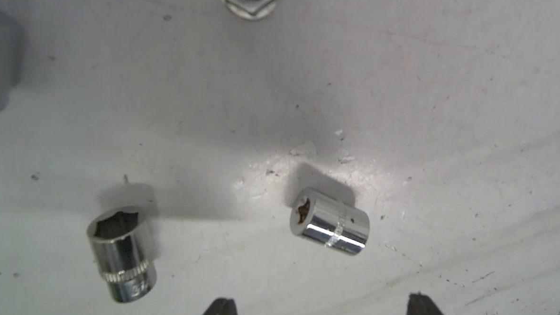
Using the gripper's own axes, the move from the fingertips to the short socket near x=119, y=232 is 57 mm to the left, 18 mm up and 10 mm forward.
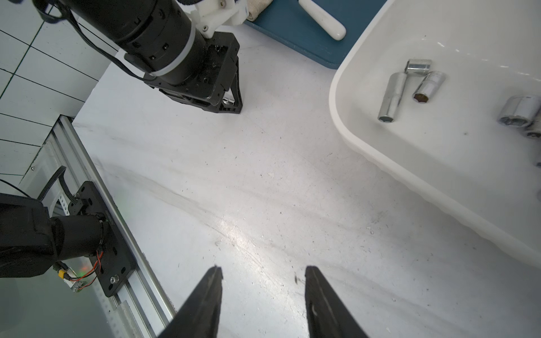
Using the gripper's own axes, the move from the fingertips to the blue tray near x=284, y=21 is 27 mm to the right, 145 mm up and 282 mm forward.
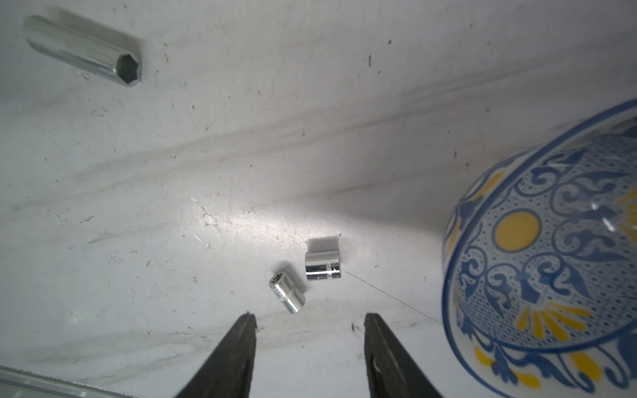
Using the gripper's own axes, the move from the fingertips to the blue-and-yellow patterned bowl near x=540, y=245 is 127 mm to the right, 11 mm up and 39 mm forward.
